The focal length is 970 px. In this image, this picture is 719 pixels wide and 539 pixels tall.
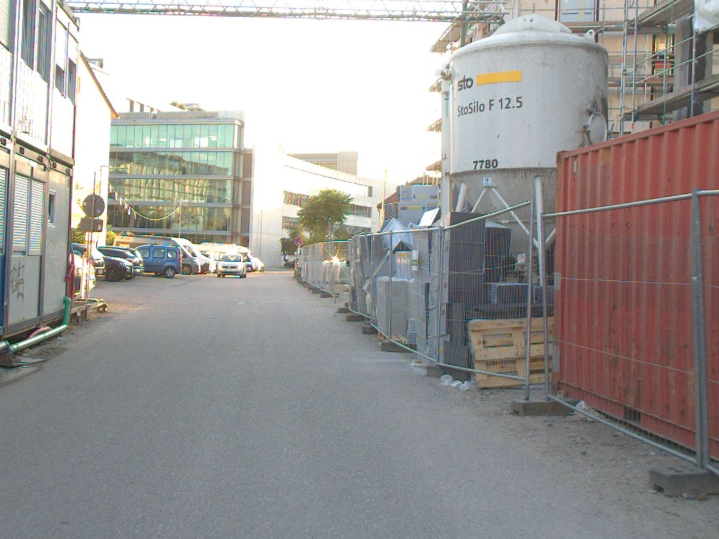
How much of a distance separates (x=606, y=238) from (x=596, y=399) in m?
1.57

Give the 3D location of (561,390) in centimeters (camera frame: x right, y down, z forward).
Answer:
(243, 139, 1183)

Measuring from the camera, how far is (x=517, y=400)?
11.8 meters

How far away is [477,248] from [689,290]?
5224 millimetres

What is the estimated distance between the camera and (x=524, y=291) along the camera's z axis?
12.9 meters

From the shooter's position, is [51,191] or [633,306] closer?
[633,306]

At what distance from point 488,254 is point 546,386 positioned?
2083 mm

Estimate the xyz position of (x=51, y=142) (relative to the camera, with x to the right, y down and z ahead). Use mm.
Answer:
(-5386, -2128, 16630)

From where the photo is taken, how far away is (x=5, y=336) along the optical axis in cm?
1412

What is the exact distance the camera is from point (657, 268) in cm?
851

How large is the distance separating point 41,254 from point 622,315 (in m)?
10.6

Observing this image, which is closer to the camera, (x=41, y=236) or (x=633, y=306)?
(x=633, y=306)

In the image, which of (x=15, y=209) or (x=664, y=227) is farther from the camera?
(x=15, y=209)

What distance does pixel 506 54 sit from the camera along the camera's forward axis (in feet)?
46.7

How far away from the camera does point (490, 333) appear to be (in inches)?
469

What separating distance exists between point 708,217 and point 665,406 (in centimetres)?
168

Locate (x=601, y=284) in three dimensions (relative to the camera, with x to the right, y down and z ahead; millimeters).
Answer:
(2409, 139, 9841)

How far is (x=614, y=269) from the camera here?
9414 mm

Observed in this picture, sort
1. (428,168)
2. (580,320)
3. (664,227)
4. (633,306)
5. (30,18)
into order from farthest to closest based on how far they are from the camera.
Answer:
(428,168)
(30,18)
(580,320)
(633,306)
(664,227)

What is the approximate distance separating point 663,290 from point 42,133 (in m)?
11.1

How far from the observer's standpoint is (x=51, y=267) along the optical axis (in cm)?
1710

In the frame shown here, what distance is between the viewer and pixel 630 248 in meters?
9.06

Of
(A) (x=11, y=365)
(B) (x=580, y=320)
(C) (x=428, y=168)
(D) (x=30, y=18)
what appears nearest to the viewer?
(B) (x=580, y=320)
